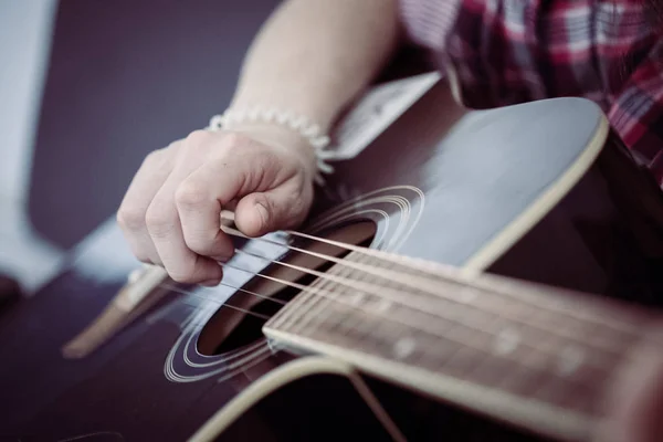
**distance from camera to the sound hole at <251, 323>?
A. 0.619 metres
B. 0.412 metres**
B.

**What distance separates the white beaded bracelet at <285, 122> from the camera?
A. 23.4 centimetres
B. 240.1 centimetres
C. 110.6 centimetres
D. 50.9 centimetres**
D.

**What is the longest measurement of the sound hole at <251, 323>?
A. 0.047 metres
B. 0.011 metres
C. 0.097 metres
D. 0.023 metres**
C.

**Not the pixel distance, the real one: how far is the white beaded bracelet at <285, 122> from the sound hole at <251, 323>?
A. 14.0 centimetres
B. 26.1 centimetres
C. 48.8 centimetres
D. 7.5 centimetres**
A.

